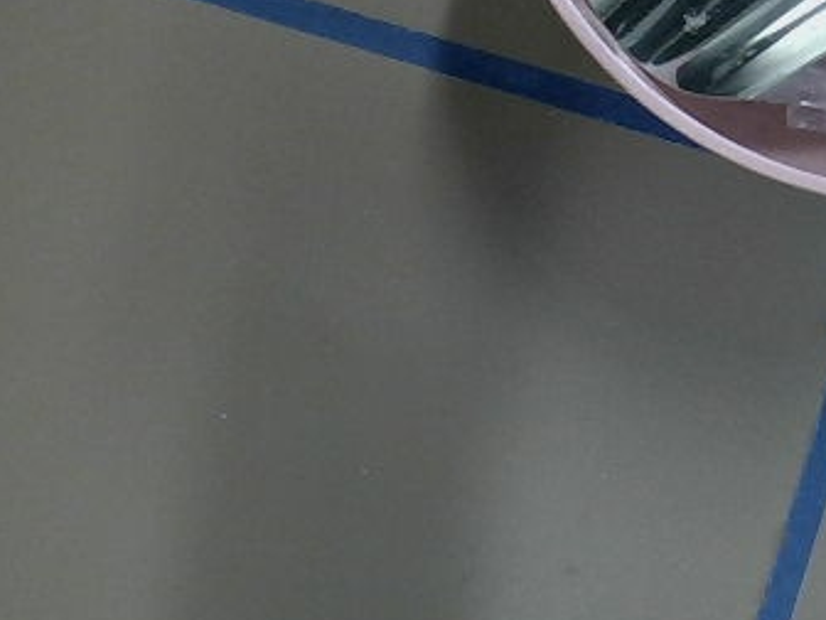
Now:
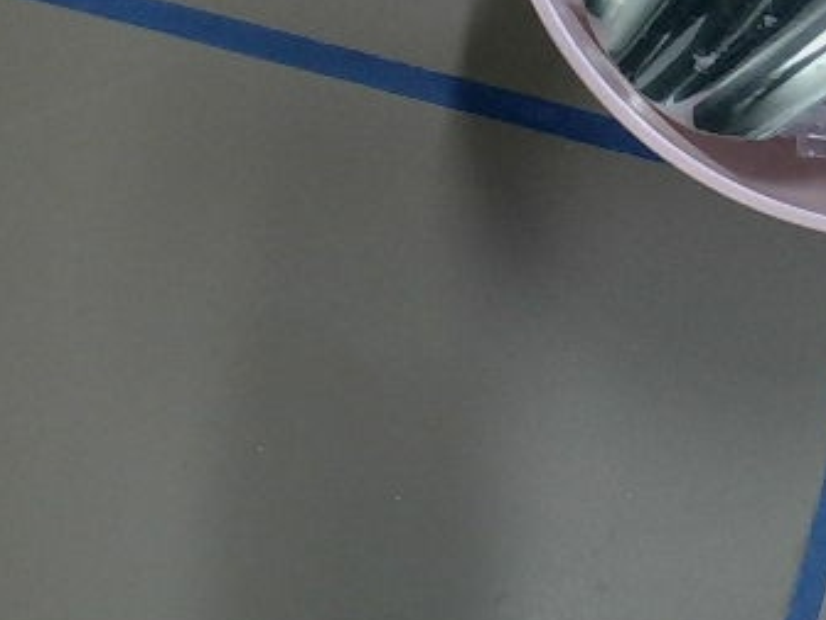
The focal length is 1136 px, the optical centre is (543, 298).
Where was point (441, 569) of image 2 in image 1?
[406, 546]
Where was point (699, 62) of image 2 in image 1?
[690, 22]
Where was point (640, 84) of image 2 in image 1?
[627, 43]
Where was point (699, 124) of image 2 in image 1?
[684, 84]
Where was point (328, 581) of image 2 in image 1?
[289, 556]
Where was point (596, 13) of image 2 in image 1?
out of view
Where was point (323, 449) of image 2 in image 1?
[288, 418]
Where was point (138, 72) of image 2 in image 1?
[112, 23]
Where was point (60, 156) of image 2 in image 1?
[27, 106]
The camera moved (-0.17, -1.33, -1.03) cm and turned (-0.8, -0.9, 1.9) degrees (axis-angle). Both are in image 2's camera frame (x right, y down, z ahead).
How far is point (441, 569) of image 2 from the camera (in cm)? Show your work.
Same point in image 1: (406, 546)
Lens distortion: small
Without the rotation = (406, 546) rotated by (0.8, 0.9, -1.9) degrees = (432, 533)
Disparity in y = 533 − 569 = -36 px
Pixels from centre = 533 − 298 = 235 px
Depth = (focal length × move down − pixels from centre × move ahead) ÷ disparity = (1136 × (-1.33) − 235 × (-1.03)) ÷ (-36) = (-1510.88 − (-242.05)) ÷ (-36) = -1268.83 ÷ (-36) = 35.2 cm
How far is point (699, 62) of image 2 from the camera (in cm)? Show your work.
Same point in image 1: (690, 22)
Lens distortion: small
Without the rotation = (690, 22) rotated by (0.8, 0.9, -1.9) degrees = (699, -1)
Disparity in y = -1 − 62 = -63 px
Pixels from centre = -1 − 298 = -299 px
Depth = (focal length × move down − pixels from centre × move ahead) ÷ disparity = (1136 × (-1.33) − (-299) × (-1.03)) ÷ (-63) = (-1510.88 − 307.97) ÷ (-63) = -1818.85 ÷ (-63) = 28.9 cm
